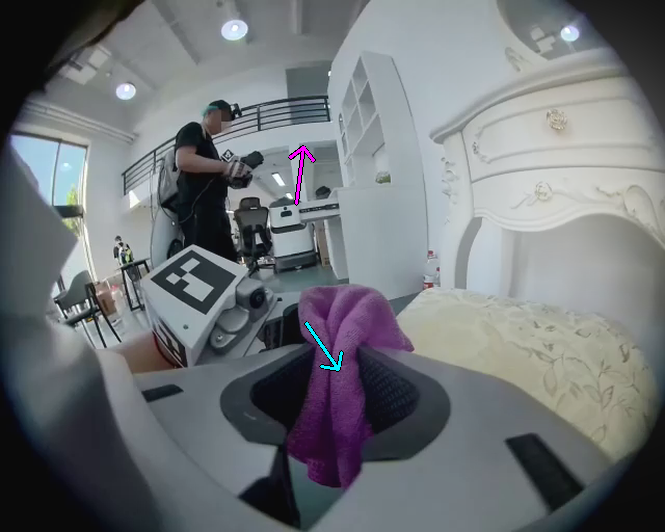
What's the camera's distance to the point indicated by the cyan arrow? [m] ~0.09 metres
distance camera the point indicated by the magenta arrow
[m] ~2.87 metres
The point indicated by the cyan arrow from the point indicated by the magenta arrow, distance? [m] ~3.89 metres
